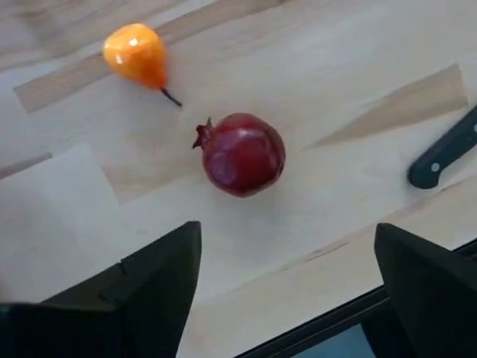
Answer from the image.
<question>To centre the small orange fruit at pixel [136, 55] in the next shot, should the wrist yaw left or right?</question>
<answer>left</answer>
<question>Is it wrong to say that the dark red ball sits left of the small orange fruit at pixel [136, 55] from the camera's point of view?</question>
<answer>yes</answer>
